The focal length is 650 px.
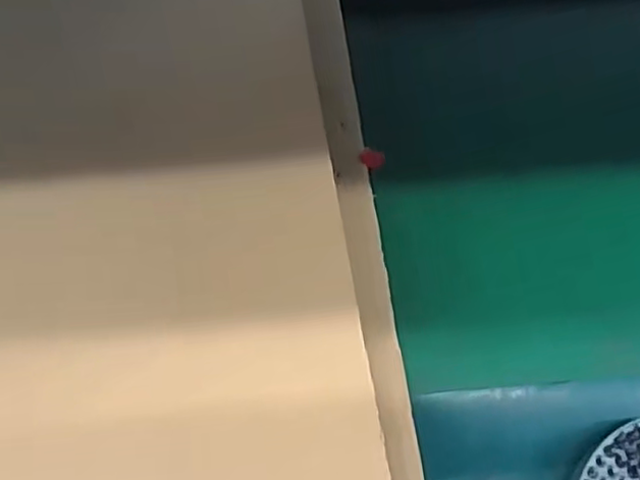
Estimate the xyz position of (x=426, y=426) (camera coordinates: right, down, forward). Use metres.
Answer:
(0.054, 0.094, 0.323)

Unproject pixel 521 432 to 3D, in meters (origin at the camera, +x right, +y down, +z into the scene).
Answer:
(0.101, 0.096, 0.321)

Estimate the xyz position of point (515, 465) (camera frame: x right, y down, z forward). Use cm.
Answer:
(9.6, 11.0, 31.4)

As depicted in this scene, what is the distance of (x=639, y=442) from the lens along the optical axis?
30.5cm

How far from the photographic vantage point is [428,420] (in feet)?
1.067

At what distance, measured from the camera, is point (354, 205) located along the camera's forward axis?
392 millimetres

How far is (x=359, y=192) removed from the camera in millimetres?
400

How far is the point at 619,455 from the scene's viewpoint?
303 mm

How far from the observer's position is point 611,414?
320 mm

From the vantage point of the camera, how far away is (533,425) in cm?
32.2

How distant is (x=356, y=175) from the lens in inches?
16.00

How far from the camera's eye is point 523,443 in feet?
1.045
